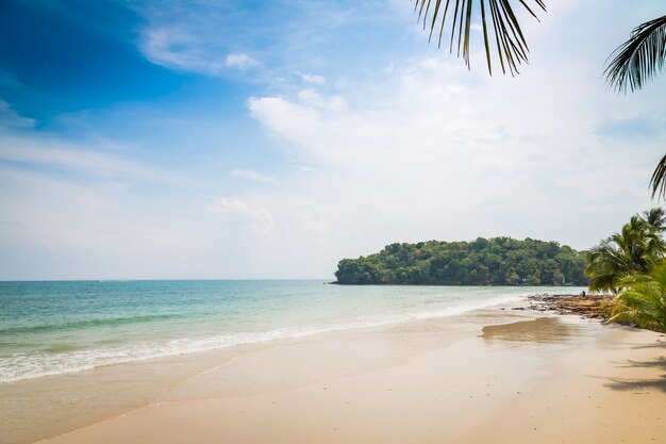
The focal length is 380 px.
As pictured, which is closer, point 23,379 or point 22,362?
point 23,379

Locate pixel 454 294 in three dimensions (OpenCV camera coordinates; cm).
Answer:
(2122, 1260, 6638)

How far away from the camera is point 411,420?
20.8ft

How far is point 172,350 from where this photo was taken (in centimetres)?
1374

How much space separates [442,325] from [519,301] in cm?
2962

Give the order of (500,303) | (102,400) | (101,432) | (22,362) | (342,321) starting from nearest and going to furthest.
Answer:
(101,432) → (102,400) → (22,362) → (342,321) → (500,303)

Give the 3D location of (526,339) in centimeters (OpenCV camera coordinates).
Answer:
(786, 476, 1551)

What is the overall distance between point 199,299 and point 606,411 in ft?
167

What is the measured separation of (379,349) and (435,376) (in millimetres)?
4155

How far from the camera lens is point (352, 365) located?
425 inches

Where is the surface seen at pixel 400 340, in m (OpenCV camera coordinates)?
(2.74, 4.78, 15.43)

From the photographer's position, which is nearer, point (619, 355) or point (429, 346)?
point (619, 355)

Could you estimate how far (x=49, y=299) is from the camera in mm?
49938

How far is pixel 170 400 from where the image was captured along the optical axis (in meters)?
7.86

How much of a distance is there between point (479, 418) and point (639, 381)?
4.57m

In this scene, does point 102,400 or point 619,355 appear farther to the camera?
point 619,355

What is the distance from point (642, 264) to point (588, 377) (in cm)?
2399

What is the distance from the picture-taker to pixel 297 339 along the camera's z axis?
16.4m

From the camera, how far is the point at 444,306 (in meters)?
38.2

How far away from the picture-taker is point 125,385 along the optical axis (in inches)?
354

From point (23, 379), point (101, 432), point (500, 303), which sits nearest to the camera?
point (101, 432)

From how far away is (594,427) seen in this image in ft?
18.8

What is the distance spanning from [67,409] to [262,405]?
3.78 meters
